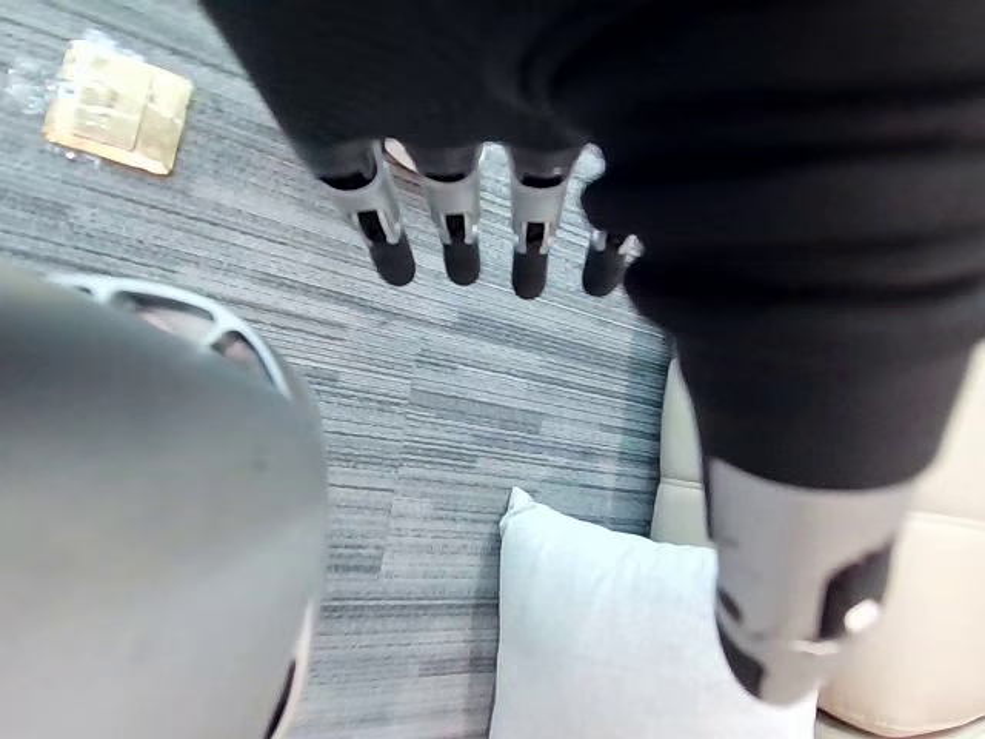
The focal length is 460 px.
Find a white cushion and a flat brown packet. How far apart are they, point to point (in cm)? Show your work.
White cushion: pixel (616, 631), depth ≈ 49.8 cm
Flat brown packet: pixel (116, 100), depth ≈ 45.4 cm
Difference across the image ≈ 73.8 cm
Depth difference = 49.8 − 45.4 = 4.4 cm
Distance = √(difference across the image² + depth difference²) = √(73.8² + 4.4²) = 73.9 cm
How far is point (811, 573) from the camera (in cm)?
7.7
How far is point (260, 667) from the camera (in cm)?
13.4
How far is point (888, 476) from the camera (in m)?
0.061
